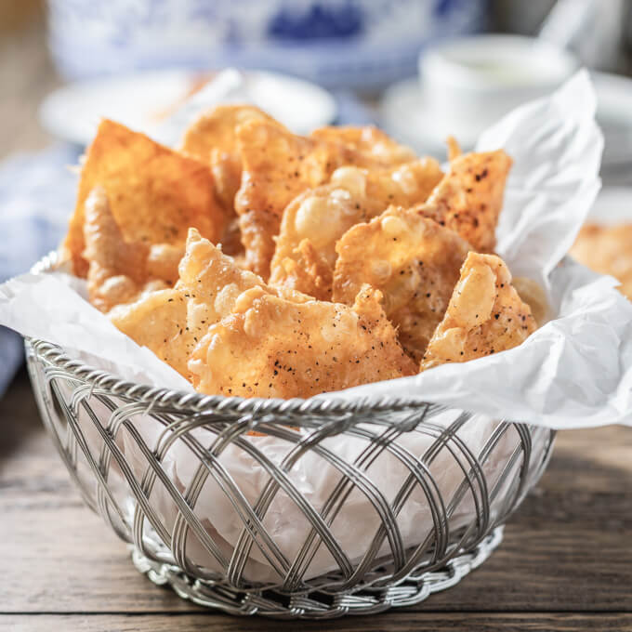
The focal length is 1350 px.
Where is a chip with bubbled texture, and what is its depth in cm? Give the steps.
Pixel: (298, 347)
Opposite edges: (192, 356), (397, 341)
Size in the image = sqrt((397 - 192)^2 + (356 - 341)^2) = 206 px
Actual size: about 6.5 cm
Depth = focal length * actual size / size in the image = 1350 * 6.5 / 206 = 42.6 cm
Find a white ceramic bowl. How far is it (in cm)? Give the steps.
Pixel: (486, 79)
Opposite edges: (425, 98), (570, 55)
Size in the image = sqrt((570 - 425)^2 + (98 - 55)^2) = 151 px
Actual size: about 10.7 cm
Depth = focal length * actual size / size in the image = 1350 * 10.7 / 151 = 95.7 cm
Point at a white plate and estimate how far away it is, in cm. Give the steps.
Pixel: (164, 94)
Opposite edges: (42, 105), (332, 97)
Size in the image = sqrt((332 - 42)^2 + (105 - 97)^2) = 290 px
Actual size: about 20.9 cm
Depth = focal length * actual size / size in the image = 1350 * 20.9 / 290 = 97.3 cm
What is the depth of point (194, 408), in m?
0.39
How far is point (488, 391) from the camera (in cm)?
40.2
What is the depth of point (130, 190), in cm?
52.9
